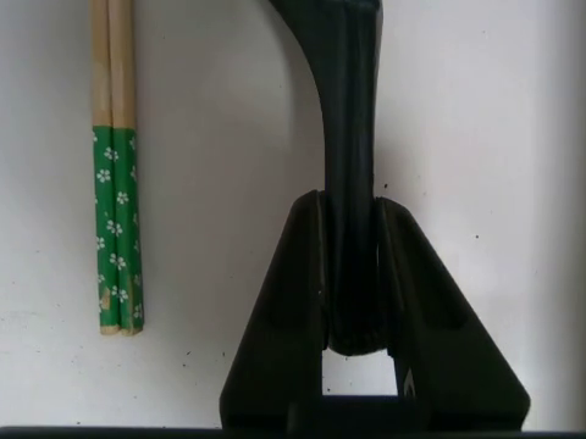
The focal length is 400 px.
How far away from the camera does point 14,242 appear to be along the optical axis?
15.2 cm

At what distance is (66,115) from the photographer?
0.501 feet

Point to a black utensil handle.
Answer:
(344,99)

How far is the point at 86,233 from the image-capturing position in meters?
0.154

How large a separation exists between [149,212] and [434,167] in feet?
0.373

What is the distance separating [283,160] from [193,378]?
0.092 metres

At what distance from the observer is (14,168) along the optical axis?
15.2 cm

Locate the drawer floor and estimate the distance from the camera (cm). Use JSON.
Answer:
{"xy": [493, 145], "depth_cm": 16.2}

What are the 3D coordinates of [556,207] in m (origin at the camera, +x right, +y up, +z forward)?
(0.112, 0.005, 0.163)

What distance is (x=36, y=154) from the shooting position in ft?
0.499

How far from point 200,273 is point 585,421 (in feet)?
0.589

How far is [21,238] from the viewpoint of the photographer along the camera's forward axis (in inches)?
6.00

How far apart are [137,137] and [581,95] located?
17.9cm

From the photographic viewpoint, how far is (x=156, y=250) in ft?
0.510

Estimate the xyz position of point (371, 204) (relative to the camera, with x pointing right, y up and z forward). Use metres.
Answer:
(0.025, 0.005, 0.125)

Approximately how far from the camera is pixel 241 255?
6.20 inches
